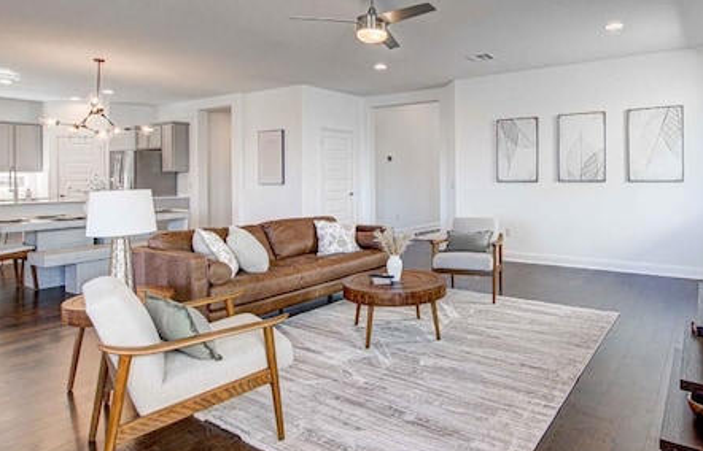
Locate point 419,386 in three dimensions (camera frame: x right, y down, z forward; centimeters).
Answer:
(40, 96, 289)

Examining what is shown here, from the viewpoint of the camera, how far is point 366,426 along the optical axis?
245cm

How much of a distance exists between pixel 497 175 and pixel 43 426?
20.7ft

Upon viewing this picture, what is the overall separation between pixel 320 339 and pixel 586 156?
15.5 feet

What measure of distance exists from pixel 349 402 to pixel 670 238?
522 cm

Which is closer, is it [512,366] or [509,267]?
[512,366]

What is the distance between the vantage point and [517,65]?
259 inches

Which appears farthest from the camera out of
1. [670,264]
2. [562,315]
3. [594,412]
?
[670,264]

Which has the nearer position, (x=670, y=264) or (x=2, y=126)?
(x=670, y=264)

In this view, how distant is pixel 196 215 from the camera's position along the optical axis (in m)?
9.70

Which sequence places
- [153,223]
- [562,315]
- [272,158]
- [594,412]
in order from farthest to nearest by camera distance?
[272,158], [562,315], [153,223], [594,412]

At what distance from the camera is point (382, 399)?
8.97 ft

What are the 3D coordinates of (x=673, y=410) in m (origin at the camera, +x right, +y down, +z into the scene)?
(1.60, 0.92, 2.38)

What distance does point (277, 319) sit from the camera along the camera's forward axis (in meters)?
2.45

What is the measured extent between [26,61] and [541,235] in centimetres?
724

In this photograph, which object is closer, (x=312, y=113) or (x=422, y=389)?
(x=422, y=389)

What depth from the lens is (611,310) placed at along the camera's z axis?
175 inches

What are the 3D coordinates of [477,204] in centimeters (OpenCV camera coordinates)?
(197, -33, 750)

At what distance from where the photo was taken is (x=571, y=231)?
6.70 meters

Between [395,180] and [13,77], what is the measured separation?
22.8 feet

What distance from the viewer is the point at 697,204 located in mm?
5756

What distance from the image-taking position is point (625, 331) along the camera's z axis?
3.87 m

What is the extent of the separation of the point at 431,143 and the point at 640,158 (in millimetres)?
5113
